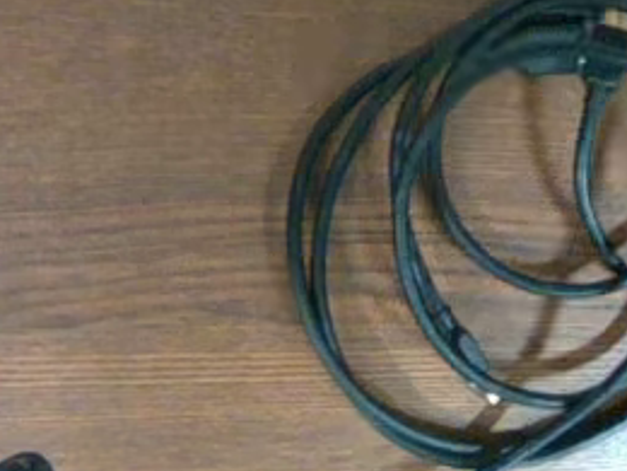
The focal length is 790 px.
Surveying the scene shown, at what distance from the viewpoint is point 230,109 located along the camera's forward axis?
0.917 feet

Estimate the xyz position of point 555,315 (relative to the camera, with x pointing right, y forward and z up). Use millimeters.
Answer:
(93, 292, -31)

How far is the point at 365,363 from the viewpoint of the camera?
0.285 m

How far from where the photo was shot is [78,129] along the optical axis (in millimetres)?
275

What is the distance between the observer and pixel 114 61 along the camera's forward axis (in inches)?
10.86

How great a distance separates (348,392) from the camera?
0.917ft

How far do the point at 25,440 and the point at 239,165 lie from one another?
11.3cm

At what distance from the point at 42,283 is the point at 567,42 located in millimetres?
199

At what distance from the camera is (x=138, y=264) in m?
0.277

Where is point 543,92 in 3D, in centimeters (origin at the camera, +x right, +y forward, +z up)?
(8.8, 29.1, 5.5)

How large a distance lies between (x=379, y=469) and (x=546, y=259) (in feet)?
0.327

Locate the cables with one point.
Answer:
(601, 42)

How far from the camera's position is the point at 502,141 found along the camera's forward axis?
0.949ft

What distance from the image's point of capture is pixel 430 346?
0.942ft

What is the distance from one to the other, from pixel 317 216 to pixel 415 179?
0.037 m
